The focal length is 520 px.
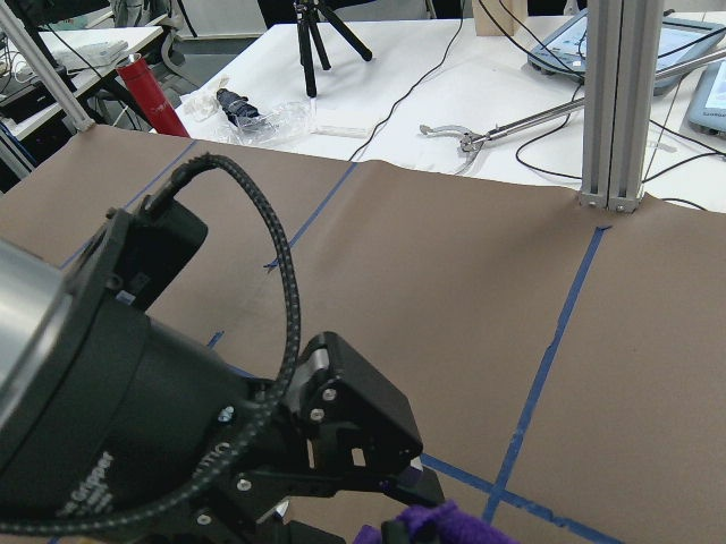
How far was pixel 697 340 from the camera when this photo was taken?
20.32 inches

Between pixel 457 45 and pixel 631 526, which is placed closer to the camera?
pixel 631 526

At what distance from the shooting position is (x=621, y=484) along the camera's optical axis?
0.45 m

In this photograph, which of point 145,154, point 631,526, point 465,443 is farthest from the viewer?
point 145,154

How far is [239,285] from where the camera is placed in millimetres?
757

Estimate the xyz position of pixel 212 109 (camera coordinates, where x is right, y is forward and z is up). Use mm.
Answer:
(-391, 1351, 415)

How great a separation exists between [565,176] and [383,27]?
814mm

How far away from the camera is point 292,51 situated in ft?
4.89

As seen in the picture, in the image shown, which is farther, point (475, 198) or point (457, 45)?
point (457, 45)

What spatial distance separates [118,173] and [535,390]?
939mm

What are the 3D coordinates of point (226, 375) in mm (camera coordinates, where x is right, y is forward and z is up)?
(-51, 192, -39)

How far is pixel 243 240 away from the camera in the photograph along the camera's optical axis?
2.697 feet

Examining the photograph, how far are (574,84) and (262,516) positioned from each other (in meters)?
1.05

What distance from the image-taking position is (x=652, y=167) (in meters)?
0.83

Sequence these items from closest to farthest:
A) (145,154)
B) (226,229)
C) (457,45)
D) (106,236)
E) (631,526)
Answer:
(106,236) < (631,526) < (226,229) < (145,154) < (457,45)

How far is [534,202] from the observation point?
2.308 feet

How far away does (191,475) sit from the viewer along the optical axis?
0.17 meters

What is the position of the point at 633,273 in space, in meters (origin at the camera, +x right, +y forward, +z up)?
(0.301, 0.587, -0.004)

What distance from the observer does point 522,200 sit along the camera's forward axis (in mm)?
711

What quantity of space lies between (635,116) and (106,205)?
0.91 m

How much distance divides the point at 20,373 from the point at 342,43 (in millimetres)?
1453

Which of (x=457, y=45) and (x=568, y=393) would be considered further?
(x=457, y=45)

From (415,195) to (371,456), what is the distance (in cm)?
60.2
